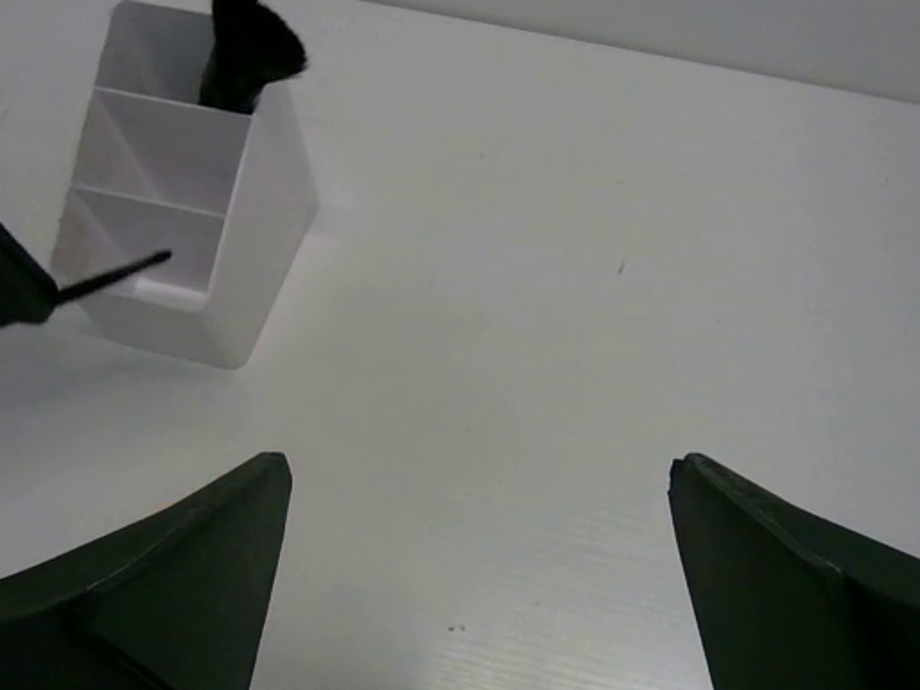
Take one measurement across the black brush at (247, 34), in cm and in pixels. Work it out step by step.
Actual size ≈ 4.1 cm
Edges: (214, 30), (300, 41)
Apparent size = √((300 − 214)² + (41 − 30)²) = 87 px
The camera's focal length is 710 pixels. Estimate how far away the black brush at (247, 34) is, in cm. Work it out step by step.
Distance = focal length × actual size ÷ apparent size = 710 × 4.1 ÷ 87 = 33.5 cm
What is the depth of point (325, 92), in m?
0.538
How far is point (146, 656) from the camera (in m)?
0.086
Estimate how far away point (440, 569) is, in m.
0.374
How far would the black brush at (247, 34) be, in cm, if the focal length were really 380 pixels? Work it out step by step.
Distance = focal length × actual size ÷ apparent size = 380 × 4.1 ÷ 87 = 17.9 cm
